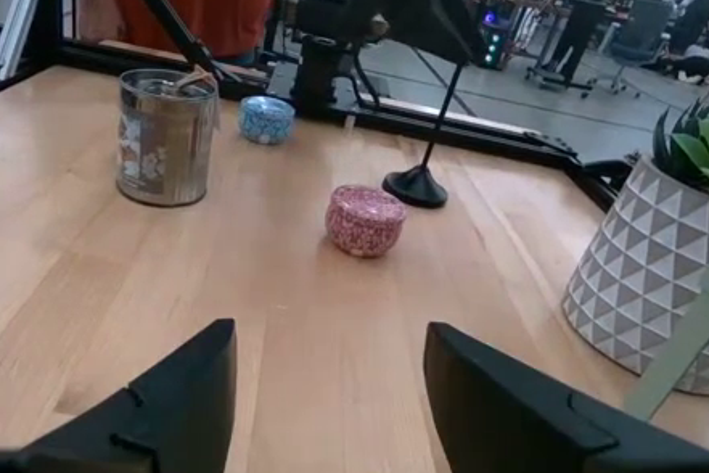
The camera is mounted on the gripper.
<question>Compute the depth of the blue patterned round candle at [266, 113] in camera coordinates. (Unit: mm)</question>
<answer>~570 mm</answer>
<question>what depth is the pink patterned candle at [365, 216] at
(Unit: mm)</question>
<answer>~402 mm</answer>
<question>I'm about to grab the blue patterned round candle at [266, 113]. How wide is it, in mm?</question>
<answer>~59 mm</answer>
<question>What would you say the width of the pink patterned candle at [365, 216] is, in mm?</question>
<answer>~59 mm</answer>
